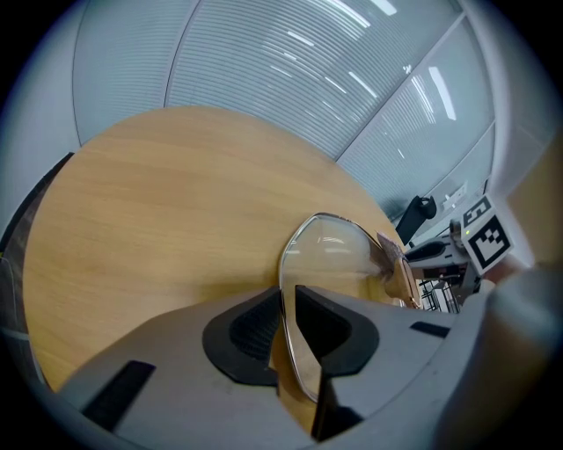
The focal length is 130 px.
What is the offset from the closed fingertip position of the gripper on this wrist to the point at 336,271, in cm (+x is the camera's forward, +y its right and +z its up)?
(5.8, 6.5, -1.2)

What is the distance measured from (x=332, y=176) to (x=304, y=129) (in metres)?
0.357

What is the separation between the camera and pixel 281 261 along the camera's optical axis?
0.135 metres

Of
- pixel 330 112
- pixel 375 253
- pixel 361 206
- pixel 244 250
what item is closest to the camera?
pixel 244 250

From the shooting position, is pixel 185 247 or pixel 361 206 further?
pixel 361 206

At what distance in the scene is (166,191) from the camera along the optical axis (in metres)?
0.113

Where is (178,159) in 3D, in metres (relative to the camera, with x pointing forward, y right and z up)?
(0.143, -0.145, 0.088)

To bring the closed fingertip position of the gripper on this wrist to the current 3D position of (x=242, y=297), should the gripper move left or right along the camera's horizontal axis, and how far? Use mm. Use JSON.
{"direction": "left", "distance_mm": 36}

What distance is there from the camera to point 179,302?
0.072 meters

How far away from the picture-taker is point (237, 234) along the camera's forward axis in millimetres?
130

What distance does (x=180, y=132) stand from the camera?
17.9 centimetres

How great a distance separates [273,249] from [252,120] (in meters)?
0.487

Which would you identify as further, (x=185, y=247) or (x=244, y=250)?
(x=244, y=250)

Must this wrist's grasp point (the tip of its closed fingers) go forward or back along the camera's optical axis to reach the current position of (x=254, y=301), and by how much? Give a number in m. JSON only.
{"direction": "back", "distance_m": 0.032}

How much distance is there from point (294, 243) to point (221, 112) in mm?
476

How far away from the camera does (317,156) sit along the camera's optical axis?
514 mm

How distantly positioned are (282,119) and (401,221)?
1.179m

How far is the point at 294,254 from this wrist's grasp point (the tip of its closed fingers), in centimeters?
4.4

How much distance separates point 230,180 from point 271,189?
6.3cm

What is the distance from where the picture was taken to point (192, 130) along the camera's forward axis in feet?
0.648

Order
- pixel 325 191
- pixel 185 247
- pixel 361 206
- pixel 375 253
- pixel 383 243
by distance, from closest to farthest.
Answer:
pixel 185 247
pixel 383 243
pixel 375 253
pixel 325 191
pixel 361 206

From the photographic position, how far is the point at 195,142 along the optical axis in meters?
0.181

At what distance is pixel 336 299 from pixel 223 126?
39.6 centimetres

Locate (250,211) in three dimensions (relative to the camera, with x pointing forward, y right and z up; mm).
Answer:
(157, -40, 15)

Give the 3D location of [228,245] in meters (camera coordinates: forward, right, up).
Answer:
(0.118, -0.052, -0.021)

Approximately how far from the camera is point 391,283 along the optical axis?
0.160m

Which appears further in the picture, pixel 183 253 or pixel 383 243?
pixel 383 243
